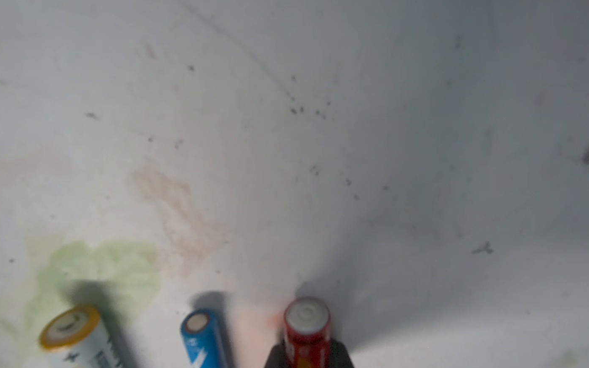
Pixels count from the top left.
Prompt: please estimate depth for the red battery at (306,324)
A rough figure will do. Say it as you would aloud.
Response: Three inches.

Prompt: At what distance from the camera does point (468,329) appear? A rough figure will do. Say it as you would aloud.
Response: Four inches.

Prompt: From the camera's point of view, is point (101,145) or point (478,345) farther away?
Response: Point (478,345).

